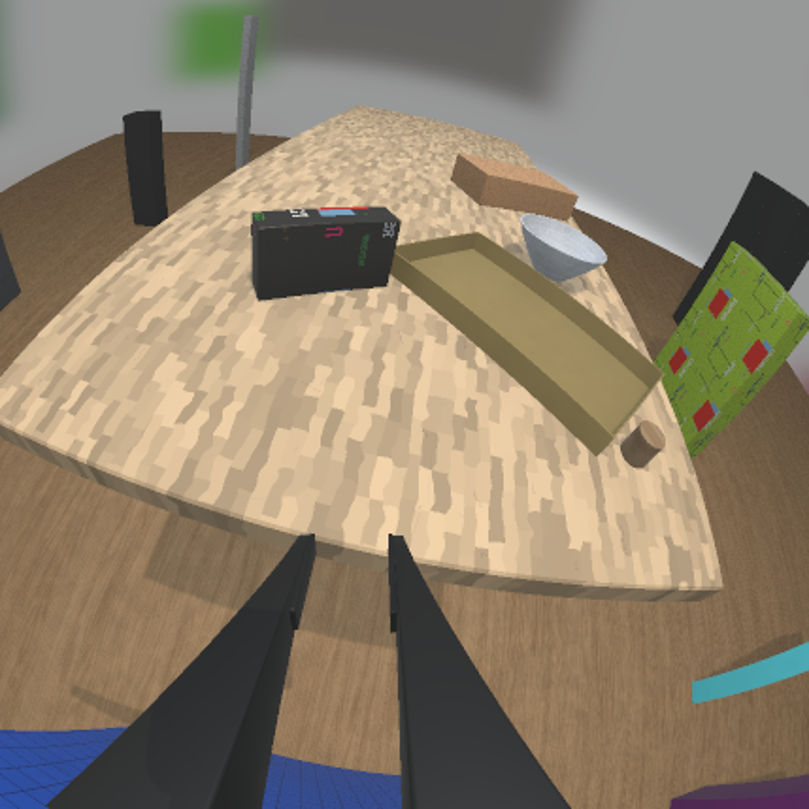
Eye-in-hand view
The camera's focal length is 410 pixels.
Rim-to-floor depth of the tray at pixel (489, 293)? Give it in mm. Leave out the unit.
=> 23
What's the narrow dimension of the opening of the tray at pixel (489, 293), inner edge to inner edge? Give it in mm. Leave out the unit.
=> 137
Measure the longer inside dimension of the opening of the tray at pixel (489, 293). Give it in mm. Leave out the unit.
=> 260
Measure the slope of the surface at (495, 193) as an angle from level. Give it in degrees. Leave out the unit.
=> 90
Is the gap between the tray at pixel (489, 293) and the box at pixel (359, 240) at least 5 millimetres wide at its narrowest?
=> Yes.
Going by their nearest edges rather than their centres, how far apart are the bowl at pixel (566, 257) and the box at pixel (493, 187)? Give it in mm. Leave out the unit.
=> 139
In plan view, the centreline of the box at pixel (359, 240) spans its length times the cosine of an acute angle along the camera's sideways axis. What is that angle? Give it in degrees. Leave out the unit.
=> 25
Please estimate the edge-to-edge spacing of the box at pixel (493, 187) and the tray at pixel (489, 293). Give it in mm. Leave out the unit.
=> 183
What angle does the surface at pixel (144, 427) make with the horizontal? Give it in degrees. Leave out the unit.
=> 0
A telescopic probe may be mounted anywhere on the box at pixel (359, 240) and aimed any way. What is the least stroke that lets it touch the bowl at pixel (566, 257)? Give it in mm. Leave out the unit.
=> 179
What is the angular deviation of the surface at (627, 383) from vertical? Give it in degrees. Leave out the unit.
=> 89
